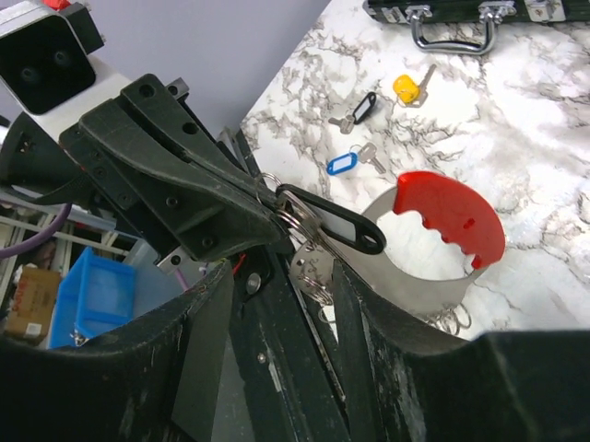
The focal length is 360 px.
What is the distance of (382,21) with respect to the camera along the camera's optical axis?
0.47 meters

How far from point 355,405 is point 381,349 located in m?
0.04

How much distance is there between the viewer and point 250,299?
50.0 cm

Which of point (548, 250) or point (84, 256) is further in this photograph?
point (84, 256)

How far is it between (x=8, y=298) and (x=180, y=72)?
6.450 ft

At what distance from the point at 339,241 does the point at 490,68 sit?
31.5cm

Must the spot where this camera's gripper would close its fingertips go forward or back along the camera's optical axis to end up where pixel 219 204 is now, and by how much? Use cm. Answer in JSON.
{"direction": "forward", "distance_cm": 2.9}

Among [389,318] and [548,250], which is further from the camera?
[548,250]

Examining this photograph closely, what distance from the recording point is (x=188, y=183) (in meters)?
0.17

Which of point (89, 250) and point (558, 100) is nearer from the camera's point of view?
point (558, 100)

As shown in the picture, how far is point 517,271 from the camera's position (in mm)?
277

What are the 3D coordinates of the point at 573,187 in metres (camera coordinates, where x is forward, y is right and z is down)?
(0.267, 0.207, -0.027)

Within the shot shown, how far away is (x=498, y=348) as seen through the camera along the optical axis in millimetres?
34

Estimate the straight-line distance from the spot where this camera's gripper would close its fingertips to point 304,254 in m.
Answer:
0.01

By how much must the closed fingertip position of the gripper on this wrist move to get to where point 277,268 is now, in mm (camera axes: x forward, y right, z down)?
(337, -20, 41)

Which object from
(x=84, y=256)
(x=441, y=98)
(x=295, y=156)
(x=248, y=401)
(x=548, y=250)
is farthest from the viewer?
(x=84, y=256)

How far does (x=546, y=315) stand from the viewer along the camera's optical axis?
25.4 centimetres

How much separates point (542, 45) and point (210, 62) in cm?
51.0

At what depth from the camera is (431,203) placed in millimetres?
161

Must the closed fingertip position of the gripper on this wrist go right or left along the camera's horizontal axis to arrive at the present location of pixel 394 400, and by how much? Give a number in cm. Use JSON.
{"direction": "right", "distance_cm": 2.2}

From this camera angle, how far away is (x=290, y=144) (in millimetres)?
557

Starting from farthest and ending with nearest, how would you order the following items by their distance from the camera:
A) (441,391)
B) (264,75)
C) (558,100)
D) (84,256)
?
1. (84,256)
2. (264,75)
3. (558,100)
4. (441,391)

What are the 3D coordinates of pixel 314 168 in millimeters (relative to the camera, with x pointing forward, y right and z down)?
(495, 24, -75)

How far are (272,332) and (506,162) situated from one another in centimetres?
31.7

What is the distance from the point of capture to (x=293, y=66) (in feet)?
2.06

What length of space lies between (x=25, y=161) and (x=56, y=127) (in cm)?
6.8

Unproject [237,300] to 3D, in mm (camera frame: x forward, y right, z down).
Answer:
(518, -86, 111)
